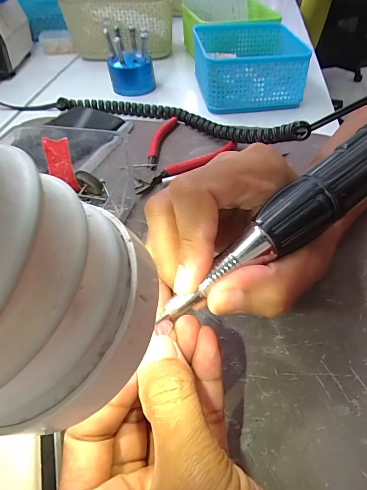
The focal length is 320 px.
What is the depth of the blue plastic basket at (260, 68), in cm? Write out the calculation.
Edge pixels: (194, 60), (310, 60)
Real size across the line of sight ≈ 15.5 cm
Apparent size = 310 - 194 = 116 px
Distance = focal length * real size / apparent size = 320 * 15.5 / 116 = 42.8 cm
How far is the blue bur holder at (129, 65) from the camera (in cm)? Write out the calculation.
Edge pixels: (118, 27), (128, 96)
Real size across the line of sight ≈ 9.4 cm
Apparent size = sqrt((128 - 118)^2 + (96 - 27)^2) = 70 px
Distance = focal length * real size / apparent size = 320 * 9.4 / 70 = 43.0 cm
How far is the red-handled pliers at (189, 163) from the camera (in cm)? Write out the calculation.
Edge pixels: (136, 192), (237, 143)
Real size across the line of sight ≈ 11.5 cm
Apparent size = sqrt((237 - 136)^2 + (192 - 143)^2) = 112 px
Distance = focal length * real size / apparent size = 320 * 11.5 / 112 = 32.9 cm
